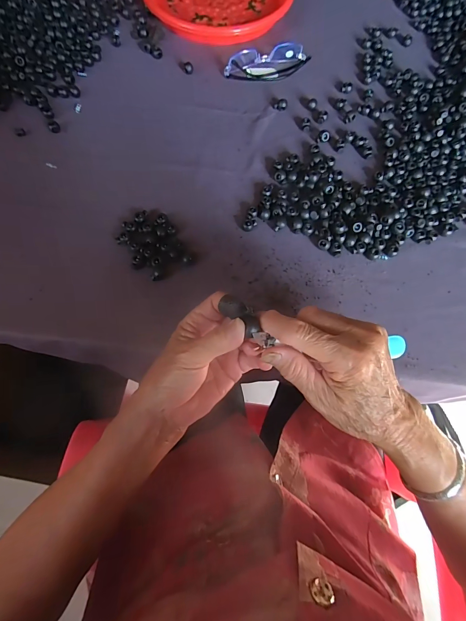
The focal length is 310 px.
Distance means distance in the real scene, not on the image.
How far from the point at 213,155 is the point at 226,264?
176mm

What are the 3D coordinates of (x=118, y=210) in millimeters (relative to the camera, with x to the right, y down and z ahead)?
(-149, -130, 409)

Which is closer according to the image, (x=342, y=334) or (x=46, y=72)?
(x=342, y=334)

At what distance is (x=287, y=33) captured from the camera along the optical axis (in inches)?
21.40

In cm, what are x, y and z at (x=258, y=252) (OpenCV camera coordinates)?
(3.3, -7.4, 39.8)

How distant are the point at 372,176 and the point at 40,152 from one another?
0.471 m

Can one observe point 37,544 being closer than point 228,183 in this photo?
Yes

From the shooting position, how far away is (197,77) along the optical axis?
50.1 cm

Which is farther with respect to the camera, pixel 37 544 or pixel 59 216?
pixel 59 216

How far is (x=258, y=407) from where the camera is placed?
52.2 centimetres

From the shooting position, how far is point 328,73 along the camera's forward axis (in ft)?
1.670

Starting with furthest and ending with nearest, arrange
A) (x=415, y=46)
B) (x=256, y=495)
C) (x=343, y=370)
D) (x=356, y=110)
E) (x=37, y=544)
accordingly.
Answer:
1. (x=415, y=46)
2. (x=356, y=110)
3. (x=256, y=495)
4. (x=37, y=544)
5. (x=343, y=370)

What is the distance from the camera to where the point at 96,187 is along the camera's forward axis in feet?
1.390

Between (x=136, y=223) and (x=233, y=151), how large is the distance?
0.585 ft

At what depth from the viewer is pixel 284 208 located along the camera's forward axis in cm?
40.9

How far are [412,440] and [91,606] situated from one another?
34.3cm

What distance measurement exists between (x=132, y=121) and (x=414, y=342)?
0.490 meters

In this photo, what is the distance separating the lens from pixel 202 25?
535 millimetres

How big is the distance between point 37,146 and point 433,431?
1.914 ft

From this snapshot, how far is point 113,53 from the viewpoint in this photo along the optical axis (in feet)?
1.683

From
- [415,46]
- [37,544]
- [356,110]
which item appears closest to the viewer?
[37,544]

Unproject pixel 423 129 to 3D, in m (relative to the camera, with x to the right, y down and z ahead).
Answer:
(0.281, -0.268, 0.465)

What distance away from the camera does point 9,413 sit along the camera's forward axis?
0.691 metres
